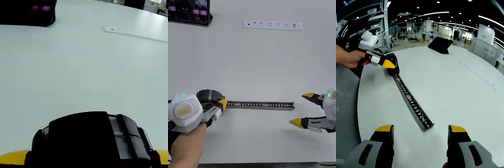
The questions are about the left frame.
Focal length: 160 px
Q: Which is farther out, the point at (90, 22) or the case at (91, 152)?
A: The point at (90, 22)
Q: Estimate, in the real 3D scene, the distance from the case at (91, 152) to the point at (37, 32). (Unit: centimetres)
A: Around 37.0 cm
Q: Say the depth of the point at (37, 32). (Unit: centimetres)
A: Around 37.9 cm
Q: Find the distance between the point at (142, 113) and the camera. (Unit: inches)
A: Around 8.3 in
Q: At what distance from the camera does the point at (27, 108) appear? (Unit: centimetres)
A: Around 19.1 cm
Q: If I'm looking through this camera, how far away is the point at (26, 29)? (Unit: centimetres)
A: Around 38.6 cm
